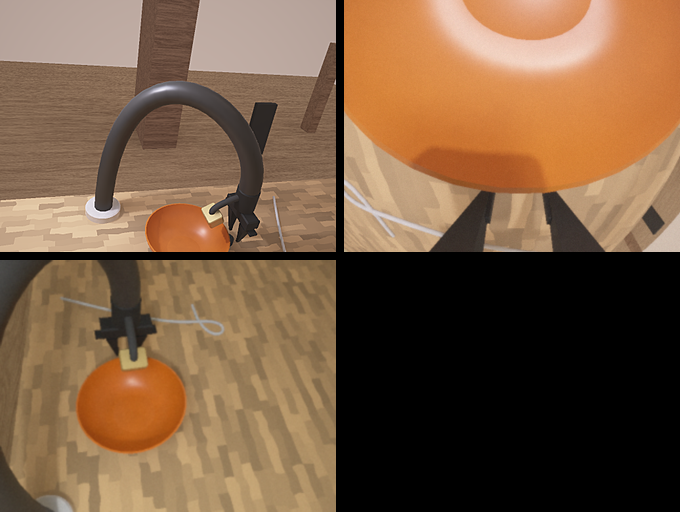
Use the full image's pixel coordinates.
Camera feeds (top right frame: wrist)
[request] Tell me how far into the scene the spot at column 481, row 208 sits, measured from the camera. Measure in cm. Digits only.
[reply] 7.6
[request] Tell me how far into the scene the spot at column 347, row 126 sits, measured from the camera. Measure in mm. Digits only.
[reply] 102
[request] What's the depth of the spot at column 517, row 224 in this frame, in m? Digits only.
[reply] 0.157
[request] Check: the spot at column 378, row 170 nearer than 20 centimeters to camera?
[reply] yes
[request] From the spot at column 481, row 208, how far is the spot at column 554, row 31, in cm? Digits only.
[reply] 10.5
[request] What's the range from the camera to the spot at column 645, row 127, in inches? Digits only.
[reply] 2.4
